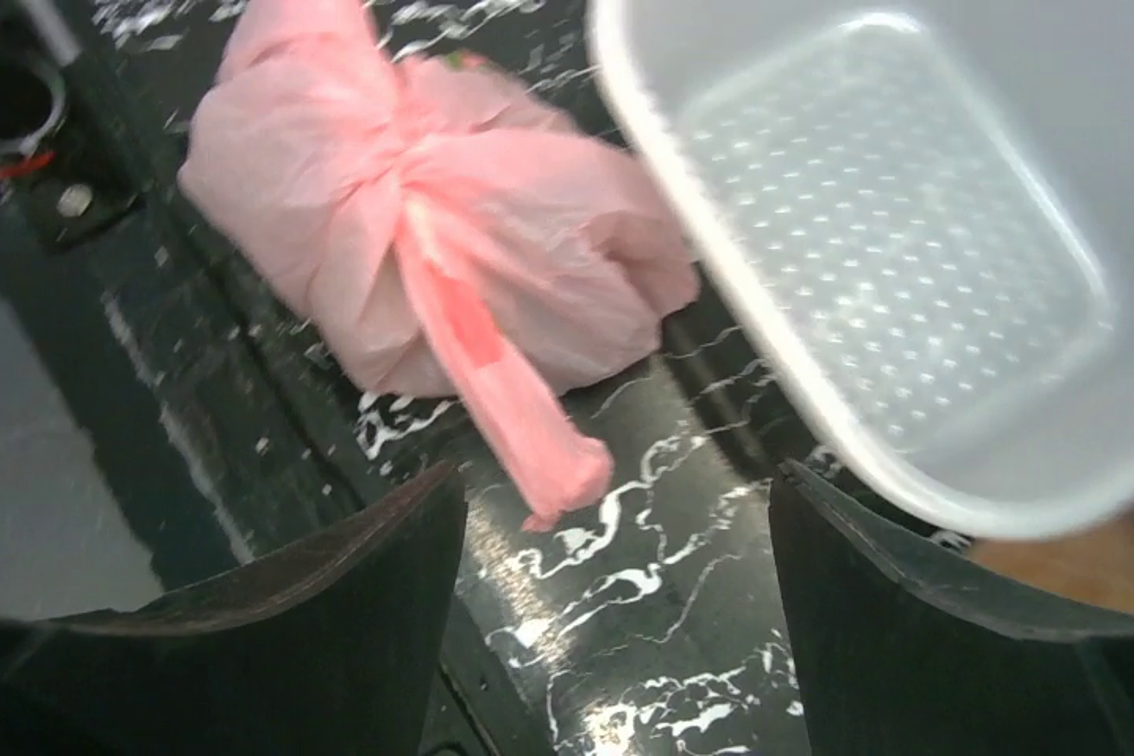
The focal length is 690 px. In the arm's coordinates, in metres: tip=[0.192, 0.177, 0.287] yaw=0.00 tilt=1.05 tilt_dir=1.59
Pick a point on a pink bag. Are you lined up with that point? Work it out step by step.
Pink bag: pixel (449, 229)
Where the gripper would land if it went straight down: (630, 493)
Error right in the image ≈ -0.076 m
Error up in the image ≈ 0.111 m
Image right, in the arm's axes = (cos(yaw), sin(yaw)) = (cos(0.00), sin(0.00)) = (1.000, 0.000)
Image up, in the arm's axes = (-sin(yaw), cos(yaw)) = (0.000, 1.000)
Move = error right · image right + error up · image up = -0.076 · (1.000, 0.000) + 0.111 · (0.000, 1.000) = (-0.076, 0.111) m
Goal = tip + move = (0.192, 0.177) + (-0.076, 0.111) = (0.116, 0.288) m
Length of the move = √((-0.076)² + 0.111²) = 0.135 m
Lined up (within 0.02 m)? 0.135 ≥ 0.02, so no
